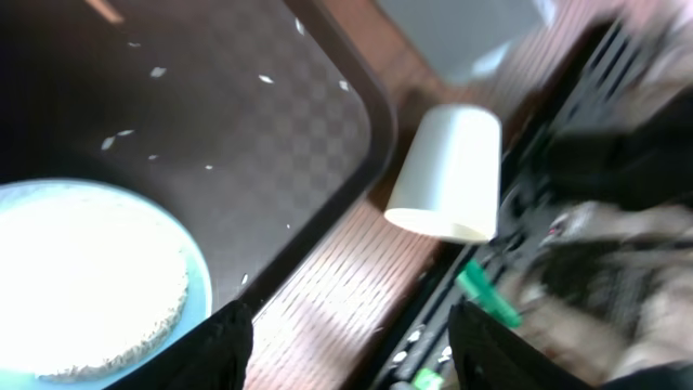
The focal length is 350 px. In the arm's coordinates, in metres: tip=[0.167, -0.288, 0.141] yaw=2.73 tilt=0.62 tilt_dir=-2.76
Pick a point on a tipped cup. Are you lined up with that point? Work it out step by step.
Tipped cup: pixel (446, 172)
Going straight down, the gripper lands at: (245, 241)
Error right in the picture ≈ 0.113 m
Error up in the picture ≈ 0.045 m
Picture right, in the arm's axes = (cos(yaw), sin(yaw)) = (cos(2.73), sin(2.73)) = (-0.916, 0.400)
Picture up, in the arm's axes = (-sin(yaw), cos(yaw)) = (-0.400, -0.916)
Move = error right * picture right + error up * picture up = 0.113 * (-0.916, 0.400) + 0.045 * (-0.400, -0.916) = (-0.122, 0.004) m
Goal = tip + move = (0.167, -0.288) + (-0.122, 0.004) = (0.045, -0.284) m
Length of the move = sqrt((-0.122)^2 + 0.004^2) = 0.122 m
Lined up (within 0.02 m)? 0.122 >= 0.02, so no
